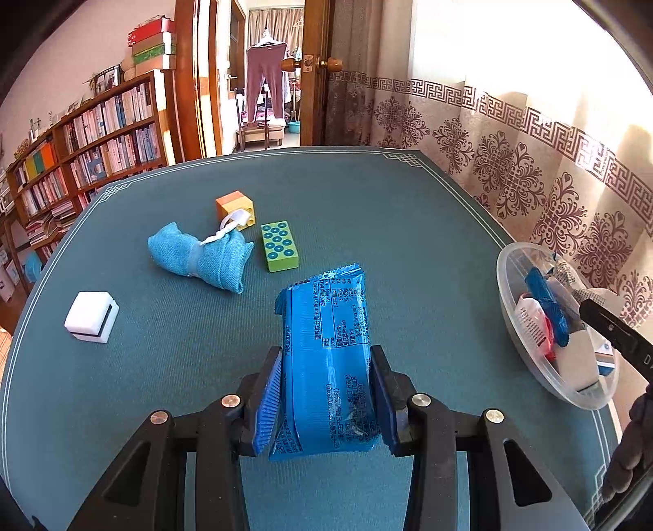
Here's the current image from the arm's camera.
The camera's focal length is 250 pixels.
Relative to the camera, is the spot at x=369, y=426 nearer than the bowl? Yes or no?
yes
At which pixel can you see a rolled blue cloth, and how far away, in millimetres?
x=204, y=257, 200 mm
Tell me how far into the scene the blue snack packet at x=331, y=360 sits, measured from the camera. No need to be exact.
about 107 mm
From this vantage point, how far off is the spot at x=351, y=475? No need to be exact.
about 126 mm
